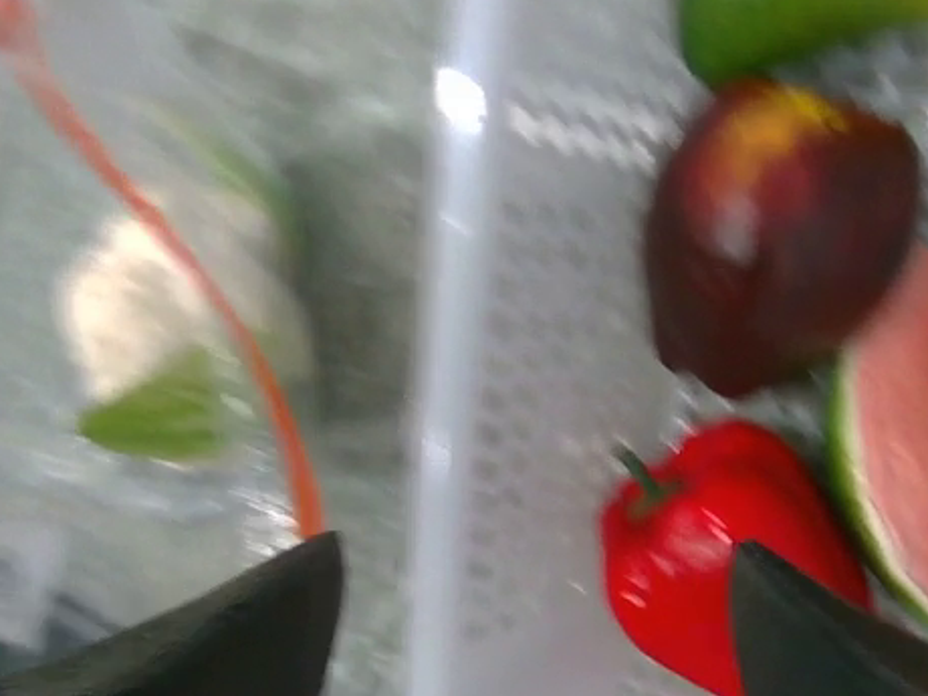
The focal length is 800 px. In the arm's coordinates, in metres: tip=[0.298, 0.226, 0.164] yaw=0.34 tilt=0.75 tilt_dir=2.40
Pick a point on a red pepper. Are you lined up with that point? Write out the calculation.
Red pepper: pixel (733, 487)
Spot straight below the gripper: (694, 440)
Offset right in the picture ≈ 0.019 m
Offset up in the picture ≈ -0.008 m
Picture right, in the arm's axes = (cos(yaw), sin(yaw)) = (cos(0.34), sin(0.34)) = (0.943, 0.333)
Picture up, in the arm's axes = (-sin(yaw), cos(yaw)) = (-0.333, 0.943)
Move = offset right · picture right + offset up · picture up = 0.019 · (0.943, 0.333) + (-0.008) · (-0.333, 0.943) = (0.021, -0.001) m
Goal = tip + move = (0.298, 0.226) + (0.021, -0.001) = (0.319, 0.225) m
Distance to move = √(0.021² + (-0.001)²) = 0.021 m
Lined up (within 0.02 m)? 0.021 ≥ 0.02, so no
